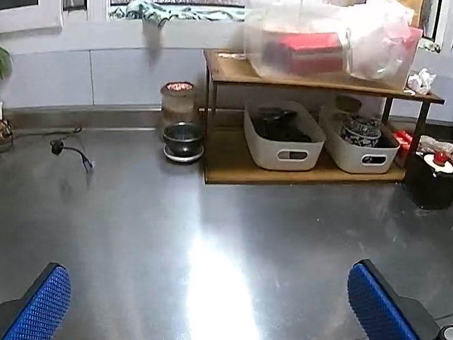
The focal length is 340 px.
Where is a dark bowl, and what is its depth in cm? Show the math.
Position in the image: (184, 138)
Endpoints: (164, 140), (202, 140)
Size in the image = 202 - 164 = 38 px
Real size ≈ 7.1 cm
Depth = focal length × real size / size in the image = 340 × 7.1 / 38 = 63.5 cm
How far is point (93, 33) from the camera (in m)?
0.675
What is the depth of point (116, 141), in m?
0.722
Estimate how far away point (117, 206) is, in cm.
53.6
